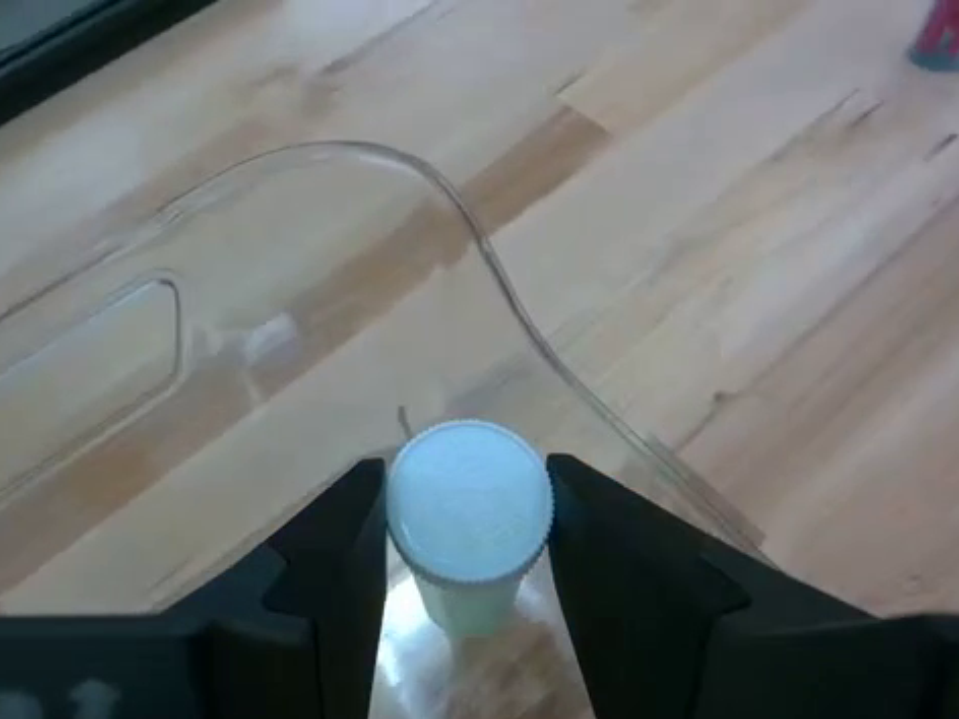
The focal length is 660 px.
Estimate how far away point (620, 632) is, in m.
0.075
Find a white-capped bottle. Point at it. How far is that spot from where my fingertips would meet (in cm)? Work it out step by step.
Where the fingertips would meet: at (463, 487), depth ≈ 11.0 cm
White-capped bottle: at (466, 514), depth ≈ 9.2 cm
Forward = object depth - fingertip depth = 9.2 - 11.0 = -1.8 cm
Right of the fingertips ≈ -0.1 cm
Down from the fingertips ≈ 0.1 cm
Total distance = sqrt(forward^2 + right^2 + down^2) = sqrt((-1.8)^2 + (-0.1)^2 + 0.1^2) = 1.8 cm
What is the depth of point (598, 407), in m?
0.202
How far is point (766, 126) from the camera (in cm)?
24.7
